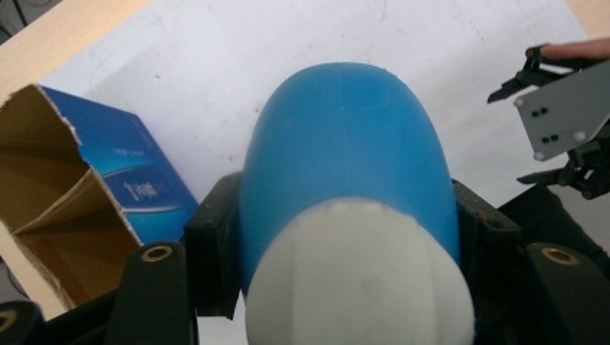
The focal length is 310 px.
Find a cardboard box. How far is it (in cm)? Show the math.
Pixel: (95, 197)
Opposite edges: (6, 230), (149, 132)
Size in the image = sqrt((149 - 6)**2 + (230 - 132)**2) = 173 px
Physical size ~ 18.8 cm
Distance = focal length * physical size / size in the image = 310 * 18.8 / 173 = 33.7 cm
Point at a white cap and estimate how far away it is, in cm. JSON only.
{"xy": [358, 283], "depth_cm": 5.2}
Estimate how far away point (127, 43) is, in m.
0.44
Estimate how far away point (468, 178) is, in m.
0.43
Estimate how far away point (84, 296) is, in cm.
30.7
